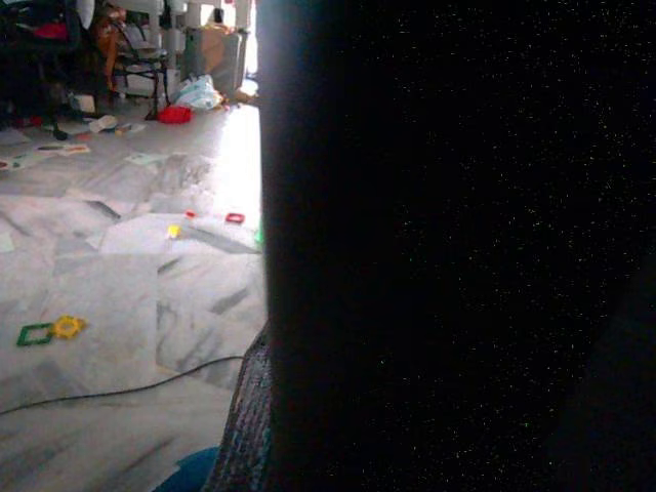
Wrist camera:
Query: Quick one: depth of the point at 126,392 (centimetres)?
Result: around 95.1 cm
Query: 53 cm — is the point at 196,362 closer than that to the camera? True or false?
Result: false
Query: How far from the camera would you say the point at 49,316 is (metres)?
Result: around 1.117 m
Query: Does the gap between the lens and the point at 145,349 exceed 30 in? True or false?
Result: true
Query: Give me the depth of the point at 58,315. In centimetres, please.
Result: around 112.1 cm
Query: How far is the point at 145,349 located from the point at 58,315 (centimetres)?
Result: around 27.2 cm
